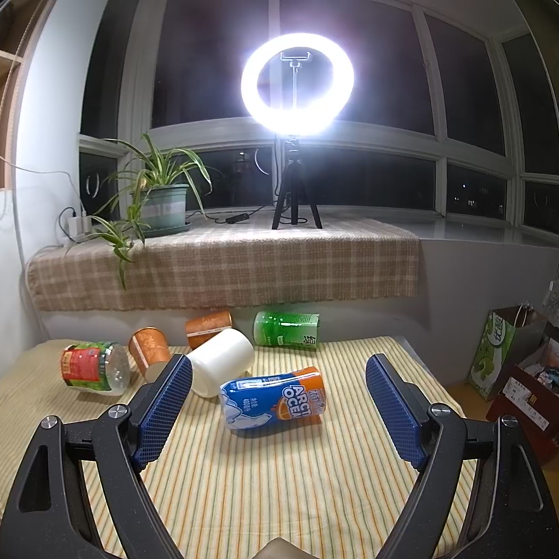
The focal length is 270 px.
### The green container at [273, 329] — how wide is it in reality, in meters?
I'd say 0.056 m.

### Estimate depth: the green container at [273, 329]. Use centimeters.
45.0 cm from the camera.

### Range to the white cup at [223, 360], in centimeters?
I'd estimate 34.0 cm.

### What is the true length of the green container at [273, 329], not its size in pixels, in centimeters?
About 11.0 cm.

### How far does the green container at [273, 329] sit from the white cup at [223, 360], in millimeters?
That's roughly 130 mm.

